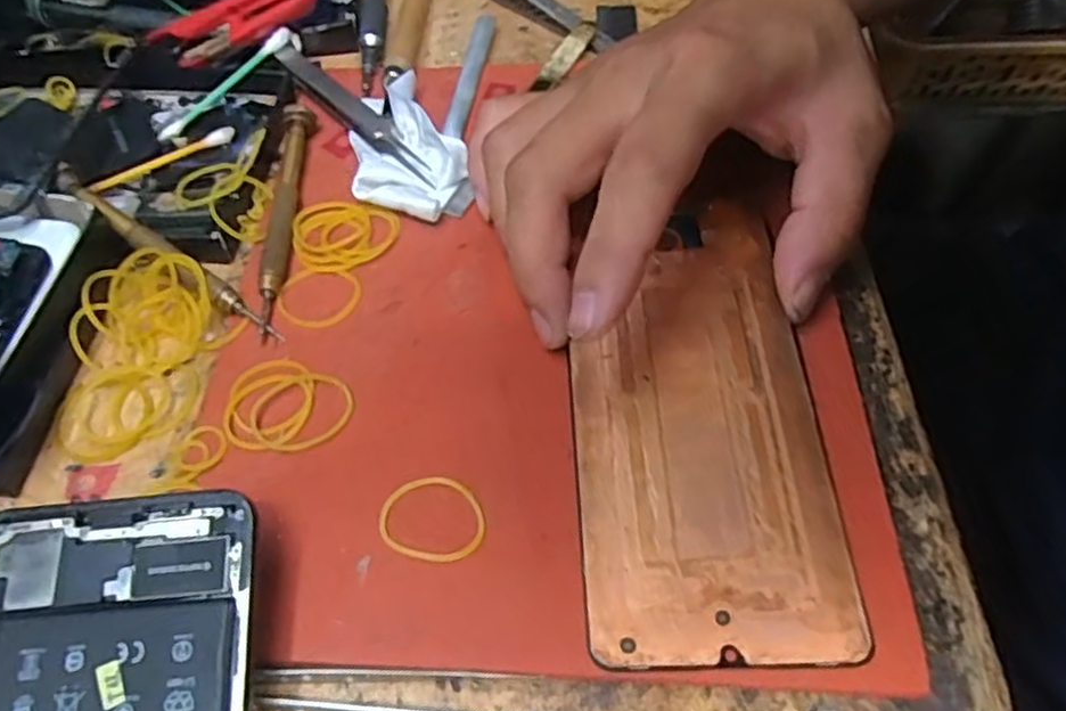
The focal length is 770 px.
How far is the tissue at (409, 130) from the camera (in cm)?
29.7
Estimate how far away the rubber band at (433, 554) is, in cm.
21.7
